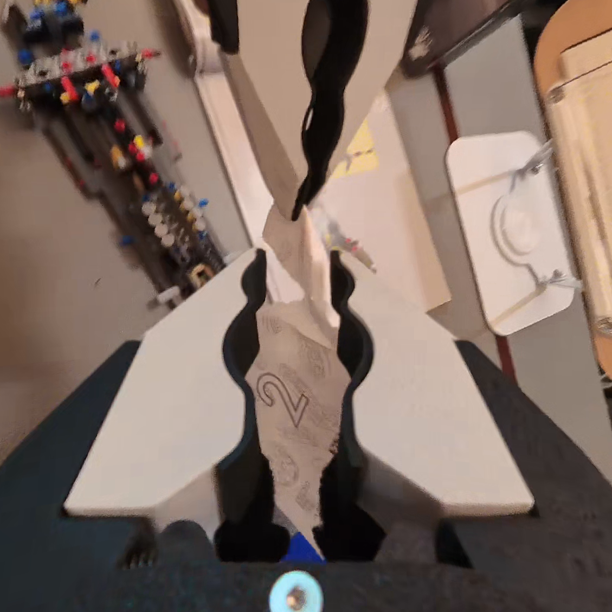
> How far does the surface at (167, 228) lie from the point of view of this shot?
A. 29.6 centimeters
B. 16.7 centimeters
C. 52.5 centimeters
A
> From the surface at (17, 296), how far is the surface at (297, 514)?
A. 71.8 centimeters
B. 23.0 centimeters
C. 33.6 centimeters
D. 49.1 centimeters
B
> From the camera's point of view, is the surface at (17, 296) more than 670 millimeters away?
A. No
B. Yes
A
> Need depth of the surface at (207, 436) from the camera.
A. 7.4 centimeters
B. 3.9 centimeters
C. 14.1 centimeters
A
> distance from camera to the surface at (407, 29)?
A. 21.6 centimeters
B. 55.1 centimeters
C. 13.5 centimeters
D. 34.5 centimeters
C
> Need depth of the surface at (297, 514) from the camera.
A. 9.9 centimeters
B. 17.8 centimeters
B
